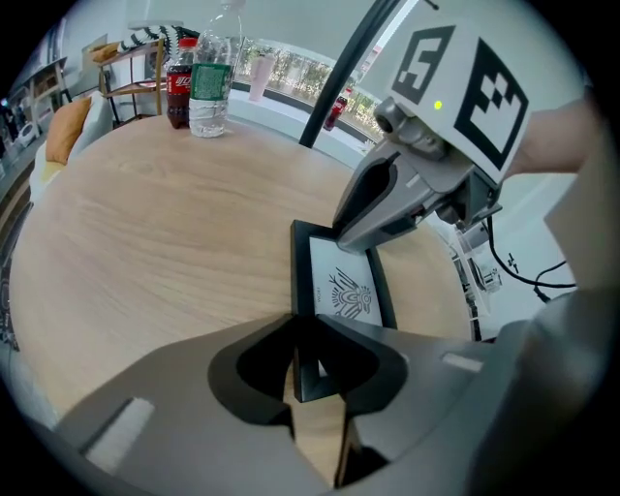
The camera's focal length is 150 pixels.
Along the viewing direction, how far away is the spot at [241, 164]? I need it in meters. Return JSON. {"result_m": 0.181}
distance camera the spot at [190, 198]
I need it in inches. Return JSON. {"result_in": 5.0}
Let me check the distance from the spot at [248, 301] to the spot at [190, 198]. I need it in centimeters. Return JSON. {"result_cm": 12.4}
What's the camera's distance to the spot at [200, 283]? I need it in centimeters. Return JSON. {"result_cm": 9.9}
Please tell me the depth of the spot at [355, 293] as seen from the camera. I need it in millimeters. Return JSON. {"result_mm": 134}
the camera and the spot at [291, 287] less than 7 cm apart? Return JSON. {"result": false}
